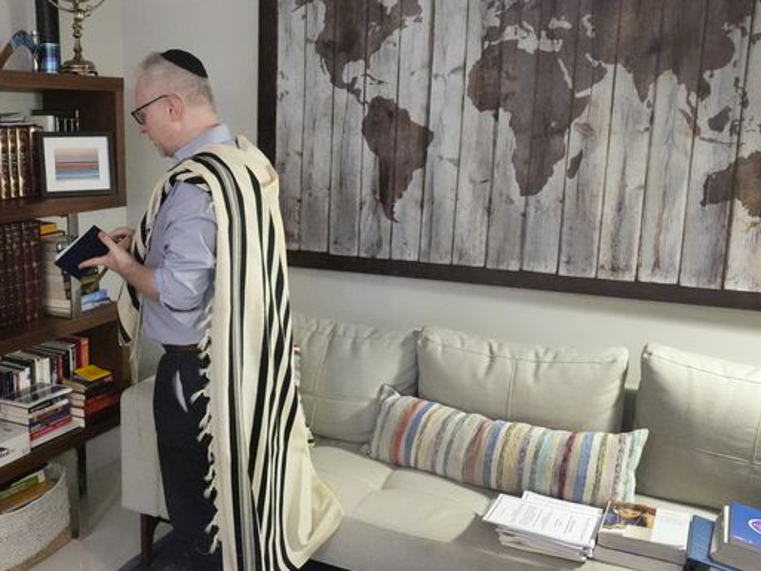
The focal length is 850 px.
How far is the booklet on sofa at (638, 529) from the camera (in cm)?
215.2
